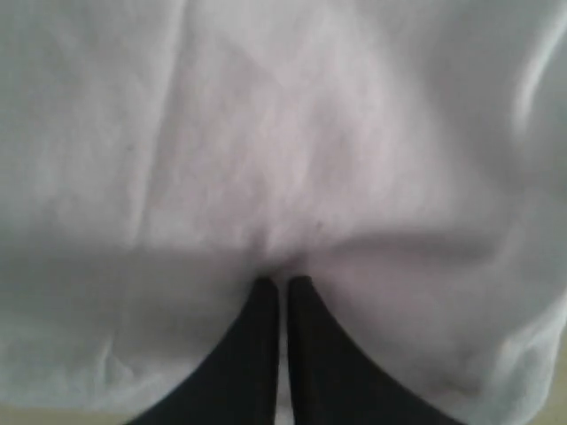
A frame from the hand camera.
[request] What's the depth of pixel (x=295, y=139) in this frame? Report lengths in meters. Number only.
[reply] 0.106
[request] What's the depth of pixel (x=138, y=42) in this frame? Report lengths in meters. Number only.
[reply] 0.093
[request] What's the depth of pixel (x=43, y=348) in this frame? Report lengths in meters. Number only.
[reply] 0.113
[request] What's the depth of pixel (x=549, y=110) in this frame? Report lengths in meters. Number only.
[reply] 0.113
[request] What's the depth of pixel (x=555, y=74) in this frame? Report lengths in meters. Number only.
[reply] 0.111
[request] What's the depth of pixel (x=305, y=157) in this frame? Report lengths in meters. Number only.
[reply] 0.108
